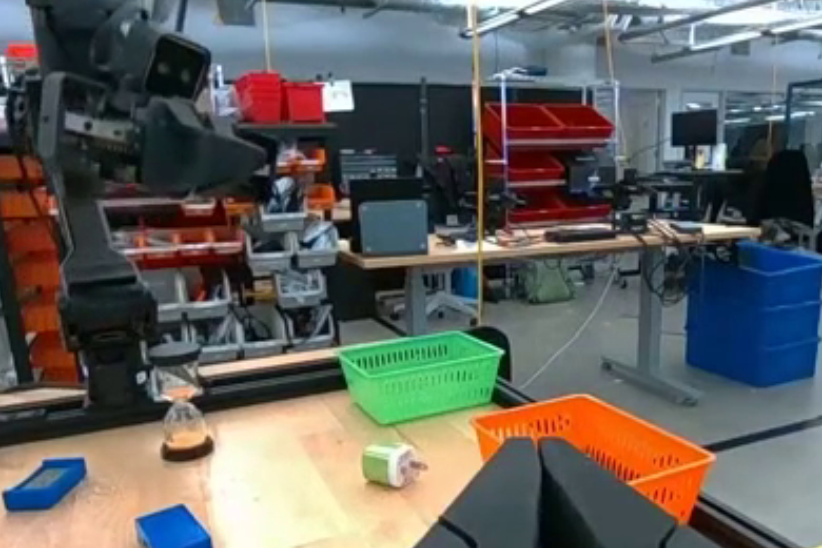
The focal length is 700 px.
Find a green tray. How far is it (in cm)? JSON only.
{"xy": [418, 376], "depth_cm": 67.7}
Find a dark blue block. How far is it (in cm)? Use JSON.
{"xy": [171, 532], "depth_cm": 45.8}
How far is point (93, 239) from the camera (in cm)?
65.3
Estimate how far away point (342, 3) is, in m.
4.38
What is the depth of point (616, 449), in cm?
53.9
